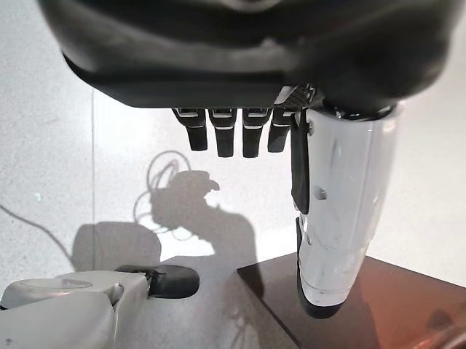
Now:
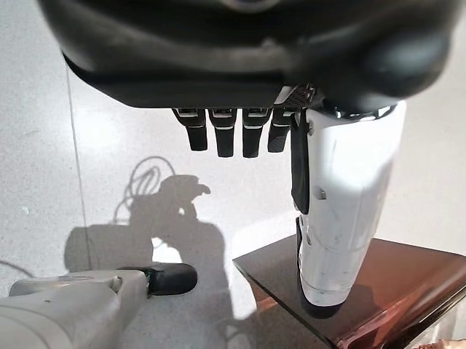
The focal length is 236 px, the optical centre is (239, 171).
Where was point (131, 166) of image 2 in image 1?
[144, 161]
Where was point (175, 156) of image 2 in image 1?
[189, 156]
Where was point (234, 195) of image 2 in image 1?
[245, 201]
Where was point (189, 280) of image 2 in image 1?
[191, 285]
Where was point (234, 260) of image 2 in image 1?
[238, 270]
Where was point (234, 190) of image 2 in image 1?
[246, 196]
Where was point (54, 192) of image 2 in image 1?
[67, 181]
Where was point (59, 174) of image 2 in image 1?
[74, 164]
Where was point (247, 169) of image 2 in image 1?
[262, 176]
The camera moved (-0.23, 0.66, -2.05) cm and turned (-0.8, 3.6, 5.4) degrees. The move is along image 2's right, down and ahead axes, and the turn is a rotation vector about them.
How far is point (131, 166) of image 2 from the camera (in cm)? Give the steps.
Match in image 1: (144, 161)
Lens distortion: small
With the camera's turn undone = (144, 161) rotated by (0.8, -3.6, -5.4) degrees = (126, 167)
Shift in x = 126 - 131 = -5 px, too small to triangulate
Estimated depth: about 56.2 cm
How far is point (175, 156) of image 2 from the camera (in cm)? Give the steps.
Match in image 1: (189, 156)
Lens distortion: small
With the camera's turn undone = (189, 156) rotated by (0.8, -3.6, -5.4) degrees = (172, 158)
Shift in x = 172 - 175 = -3 px, too small to triangulate
Estimated depth: about 59.8 cm
